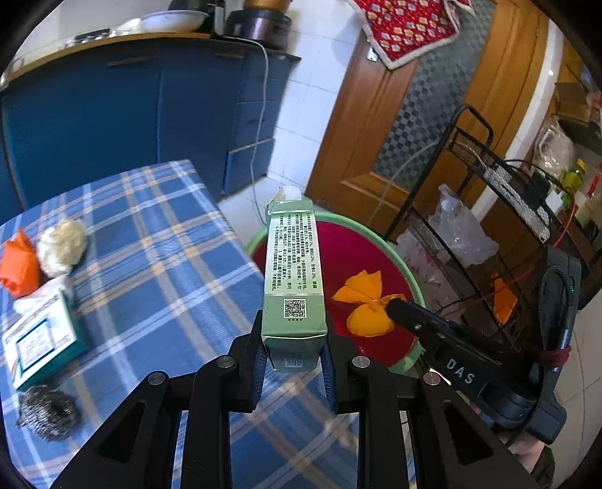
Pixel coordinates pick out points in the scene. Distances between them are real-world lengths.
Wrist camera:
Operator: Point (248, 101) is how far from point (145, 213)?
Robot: 87.1 cm
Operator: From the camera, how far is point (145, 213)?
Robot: 23.2 cm
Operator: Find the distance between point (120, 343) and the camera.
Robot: 13.6 cm
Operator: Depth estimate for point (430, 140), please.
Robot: 85.2 cm
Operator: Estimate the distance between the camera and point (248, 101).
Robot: 83.6 cm
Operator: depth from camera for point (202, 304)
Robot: 18.1 cm
